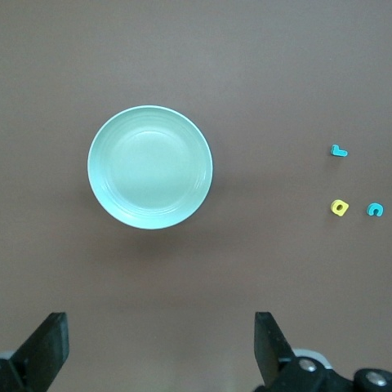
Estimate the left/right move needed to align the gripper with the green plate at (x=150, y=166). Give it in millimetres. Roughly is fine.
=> left: 42 mm
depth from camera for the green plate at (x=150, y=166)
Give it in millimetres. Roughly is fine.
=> approx. 524 mm
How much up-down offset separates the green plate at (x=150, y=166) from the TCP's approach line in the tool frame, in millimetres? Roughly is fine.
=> up: 84 mm
